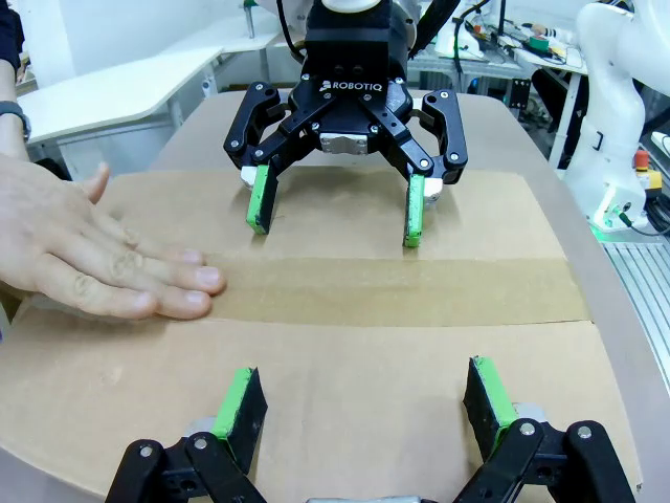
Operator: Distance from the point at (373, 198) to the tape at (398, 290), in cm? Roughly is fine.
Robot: My estimate is 8 cm.
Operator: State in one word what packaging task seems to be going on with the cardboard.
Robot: Taping
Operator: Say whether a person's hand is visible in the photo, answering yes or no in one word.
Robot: Yes
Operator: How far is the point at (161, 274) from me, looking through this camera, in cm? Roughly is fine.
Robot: Around 19 cm.
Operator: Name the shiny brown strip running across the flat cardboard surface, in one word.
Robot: Tape
